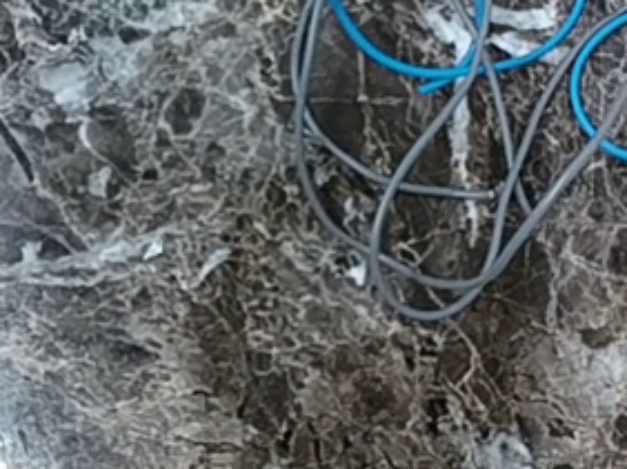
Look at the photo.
**Question:** For this image, is point (339, 403) less than 74 millimetres away from the camera?
**Answer:** No.

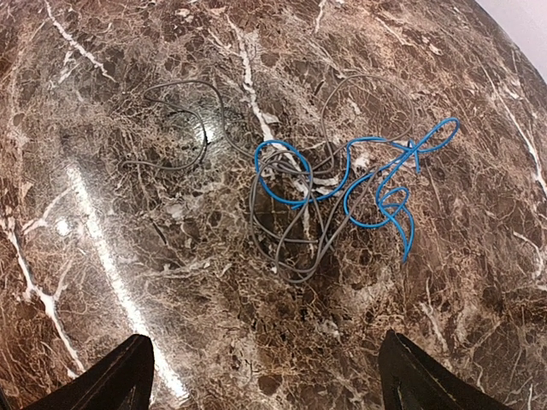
**Question:** For this image, is point (26, 219) less than 100 millimetres away from the camera?
**Answer:** No.

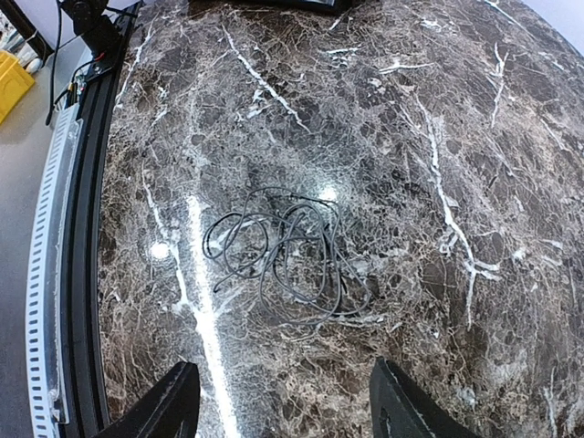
**Question:** For this image, is point (191, 301) less than 500 millimetres away from the camera?
**Answer:** Yes.

